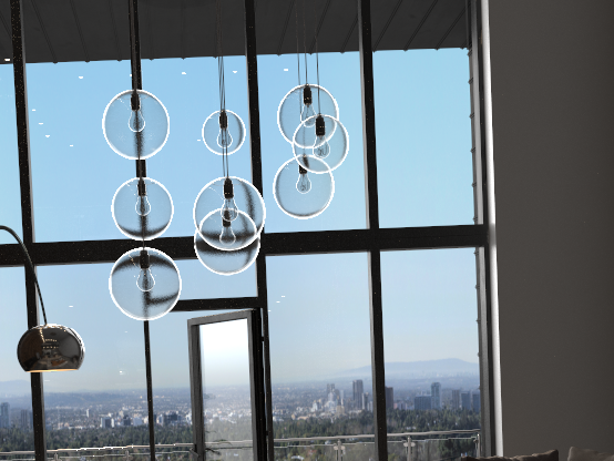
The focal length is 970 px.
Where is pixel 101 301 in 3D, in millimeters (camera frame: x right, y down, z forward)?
(-1535, 517, 7227)

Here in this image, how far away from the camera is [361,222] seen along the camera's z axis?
757 cm

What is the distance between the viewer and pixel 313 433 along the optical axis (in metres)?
7.26

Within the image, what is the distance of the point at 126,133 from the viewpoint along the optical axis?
3490 mm

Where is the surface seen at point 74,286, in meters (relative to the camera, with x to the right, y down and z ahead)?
(-1.73, 0.40, 7.22)

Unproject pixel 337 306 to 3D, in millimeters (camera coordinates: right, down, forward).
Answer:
(232, 572, 7447)

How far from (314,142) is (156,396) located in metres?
21.6

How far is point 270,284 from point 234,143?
3612 millimetres

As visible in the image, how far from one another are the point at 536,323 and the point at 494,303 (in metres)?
0.34

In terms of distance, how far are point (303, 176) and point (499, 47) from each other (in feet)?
13.8

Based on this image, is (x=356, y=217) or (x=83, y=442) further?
(x=356, y=217)

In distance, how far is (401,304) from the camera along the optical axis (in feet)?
24.6

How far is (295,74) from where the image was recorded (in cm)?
769

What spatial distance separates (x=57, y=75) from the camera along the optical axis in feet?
24.5

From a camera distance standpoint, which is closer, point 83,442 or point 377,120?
point 83,442

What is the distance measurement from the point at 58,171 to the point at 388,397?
9.87ft

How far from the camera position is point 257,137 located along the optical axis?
7.47 m

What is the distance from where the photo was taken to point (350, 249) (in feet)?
24.3

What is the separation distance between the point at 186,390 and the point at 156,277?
21491 mm

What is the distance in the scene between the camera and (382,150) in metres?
7.68
